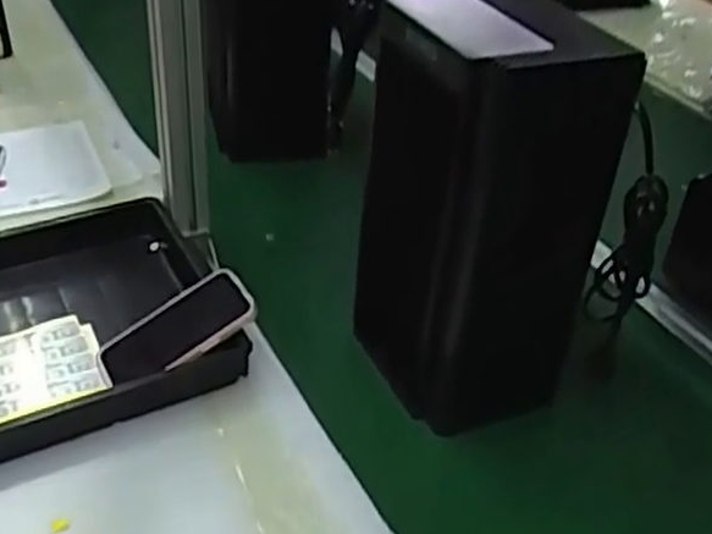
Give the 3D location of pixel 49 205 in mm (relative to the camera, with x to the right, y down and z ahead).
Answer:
(-366, -73, 1031)

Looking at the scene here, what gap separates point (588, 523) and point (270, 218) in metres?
0.495

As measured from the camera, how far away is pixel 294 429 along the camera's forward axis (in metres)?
0.725

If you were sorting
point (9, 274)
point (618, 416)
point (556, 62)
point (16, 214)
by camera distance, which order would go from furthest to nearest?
point (16, 214), point (9, 274), point (618, 416), point (556, 62)

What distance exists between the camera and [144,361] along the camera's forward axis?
32.04 inches

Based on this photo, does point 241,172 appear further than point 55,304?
Yes

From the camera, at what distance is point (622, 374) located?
0.773 m

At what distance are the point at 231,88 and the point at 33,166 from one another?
381 mm

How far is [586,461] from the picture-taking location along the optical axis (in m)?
0.816

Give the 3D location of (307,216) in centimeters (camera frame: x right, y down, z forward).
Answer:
(-5.8, -6.0, 103.0)

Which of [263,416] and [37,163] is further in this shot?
[37,163]

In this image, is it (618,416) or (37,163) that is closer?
(618,416)

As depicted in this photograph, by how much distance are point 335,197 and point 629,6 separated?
97.9 centimetres

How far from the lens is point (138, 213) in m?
0.938

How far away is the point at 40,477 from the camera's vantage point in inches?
28.24

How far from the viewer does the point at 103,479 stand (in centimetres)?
71.6

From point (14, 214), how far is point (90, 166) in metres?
0.122

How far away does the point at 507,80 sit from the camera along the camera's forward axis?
60.4cm

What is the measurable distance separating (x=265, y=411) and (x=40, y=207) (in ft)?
1.482

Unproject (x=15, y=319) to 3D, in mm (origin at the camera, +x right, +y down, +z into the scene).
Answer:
(-372, 57, 941)

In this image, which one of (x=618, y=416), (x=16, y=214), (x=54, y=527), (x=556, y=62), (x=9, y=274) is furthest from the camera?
(x=16, y=214)

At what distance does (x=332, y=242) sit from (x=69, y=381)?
1.239 ft

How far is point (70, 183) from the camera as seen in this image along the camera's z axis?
1.082m
